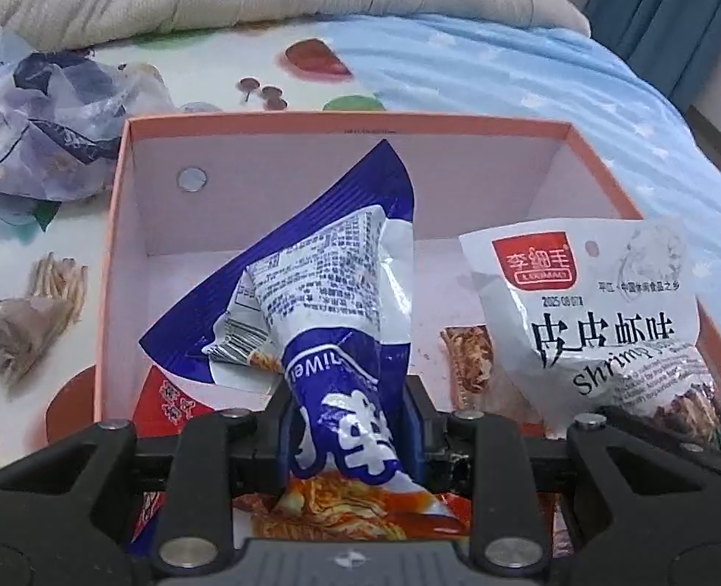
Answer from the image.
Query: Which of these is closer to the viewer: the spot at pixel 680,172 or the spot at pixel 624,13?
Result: spot at pixel 680,172
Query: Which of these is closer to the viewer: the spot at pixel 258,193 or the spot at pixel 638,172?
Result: spot at pixel 258,193
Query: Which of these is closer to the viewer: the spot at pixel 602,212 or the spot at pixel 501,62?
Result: spot at pixel 602,212
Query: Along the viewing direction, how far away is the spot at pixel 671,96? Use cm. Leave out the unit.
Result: 191.5
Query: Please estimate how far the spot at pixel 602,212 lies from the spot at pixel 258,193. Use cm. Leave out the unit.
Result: 23.1
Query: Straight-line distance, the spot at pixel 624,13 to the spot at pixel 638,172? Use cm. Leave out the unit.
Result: 187.2
